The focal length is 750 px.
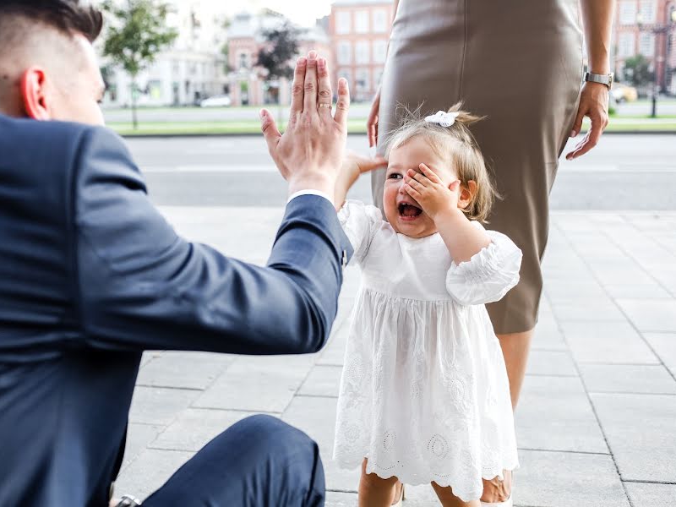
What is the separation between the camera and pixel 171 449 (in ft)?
8.87

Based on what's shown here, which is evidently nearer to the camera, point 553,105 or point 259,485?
point 259,485

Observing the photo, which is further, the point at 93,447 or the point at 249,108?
the point at 249,108

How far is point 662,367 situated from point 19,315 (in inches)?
126

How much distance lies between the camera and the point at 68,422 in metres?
1.08

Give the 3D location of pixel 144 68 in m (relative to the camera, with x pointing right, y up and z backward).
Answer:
(-6.05, 5.78, -23.15)

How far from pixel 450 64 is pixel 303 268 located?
107 cm

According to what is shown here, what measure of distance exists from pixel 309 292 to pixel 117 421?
38 centimetres

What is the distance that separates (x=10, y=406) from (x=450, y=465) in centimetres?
121

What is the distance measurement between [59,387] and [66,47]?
513mm

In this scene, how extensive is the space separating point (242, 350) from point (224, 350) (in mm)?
28

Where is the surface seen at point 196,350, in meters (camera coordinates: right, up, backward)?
(-0.22, -0.15, -1.14)

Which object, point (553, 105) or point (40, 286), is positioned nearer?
point (40, 286)

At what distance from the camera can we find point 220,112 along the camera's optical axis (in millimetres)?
38982

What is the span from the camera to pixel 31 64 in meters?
1.08

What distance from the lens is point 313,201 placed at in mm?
1293

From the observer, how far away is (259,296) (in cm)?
113

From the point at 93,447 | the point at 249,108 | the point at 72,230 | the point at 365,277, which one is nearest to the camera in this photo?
the point at 72,230

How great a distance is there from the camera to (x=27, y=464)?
104 centimetres

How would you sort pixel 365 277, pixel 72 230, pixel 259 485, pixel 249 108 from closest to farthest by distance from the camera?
1. pixel 72 230
2. pixel 259 485
3. pixel 365 277
4. pixel 249 108

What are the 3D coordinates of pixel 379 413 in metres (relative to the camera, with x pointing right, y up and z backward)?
(0.11, -0.42, -1.95)

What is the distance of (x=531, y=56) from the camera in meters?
2.01

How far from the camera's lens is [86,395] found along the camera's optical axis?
3.63ft
